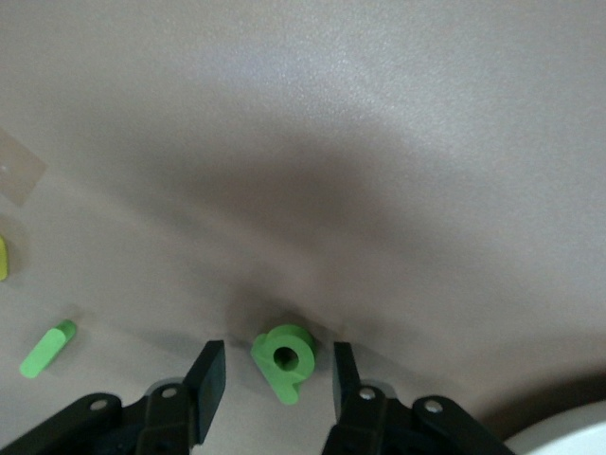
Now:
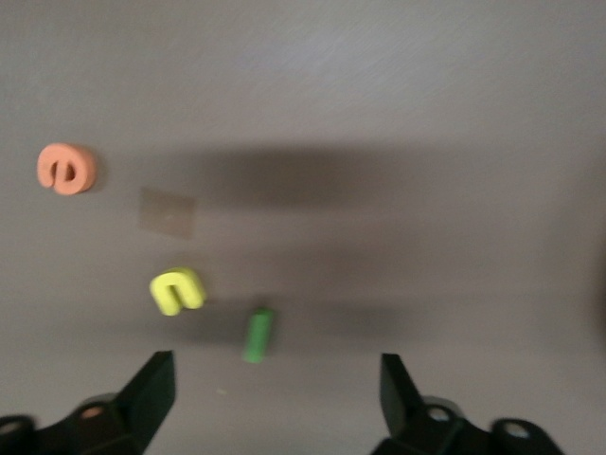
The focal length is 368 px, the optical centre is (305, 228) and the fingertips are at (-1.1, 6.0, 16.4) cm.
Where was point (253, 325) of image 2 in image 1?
[46, 339]
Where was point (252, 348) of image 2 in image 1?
[34, 362]
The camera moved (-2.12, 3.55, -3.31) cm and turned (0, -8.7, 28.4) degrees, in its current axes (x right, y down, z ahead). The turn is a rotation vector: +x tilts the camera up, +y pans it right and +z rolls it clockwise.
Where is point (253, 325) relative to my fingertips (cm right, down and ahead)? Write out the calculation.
In image 1: (46, 339)
Lens distortion: small
Without the rotation = (46, 339) rotated by (0, 8.7, -28.4) degrees = (195, 420)
Shift in y = 420 - 325 = 95 px
Pixels from centre = 420 - 228 = 192 px
Depth = (focal length * move down - pixels from centre * move ahead) / shift = (368 * 3.55 - 192 * (-3.31)) / 95 = (1306.4 - (-635.52)) / 95 = 1941.92 / 95 = 20.4 cm
Right of the camera = (x - centre x) * depth / focal length = (253 - 305) * 20.4 / 368 = -2.9 cm
Down from the camera = (y - centre y) * depth / focal length = (325 - 228) * 20.4 / 368 = 5.4 cm
Offset = (right, down, depth) - fingertips = (-2.9, 5.4, 20.4) - (-1.1, 6.0, 16.4) = (-1.8, -0.6, 4.0) cm
Would the fingertips close on that exact spot? no
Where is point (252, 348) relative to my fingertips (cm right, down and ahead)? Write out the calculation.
In image 1: (34, 362)
Lens distortion: small
Without the rotation = (34, 362) rotated by (0, 8.7, -28.4) degrees = (196, 443)
Shift in y = 443 - 348 = 95 px
Pixels from centre = 443 - 228 = 215 px
Depth = (focal length * move down - pixels from centre * move ahead) / shift = (368 * 3.55 - 215 * (-3.31)) / 95 = (1306.4 - (-711.65)) / 95 = 2018.05 / 95 = 21.2 cm
Right of the camera = (x - centre x) * depth / focal length = (252 - 305) * 21.2 / 368 = -3.1 cm
Down from the camera = (y - centre y) * depth / focal length = (348 - 228) * 21.2 / 368 = 6.9 cm
Offset = (right, down, depth) - fingertips = (-3.1, 6.9, 21.2) - (-1.1, 6.0, 16.4) = (-2.0, 0.9, 4.8) cm
Would the fingertips close on that exact spot? no
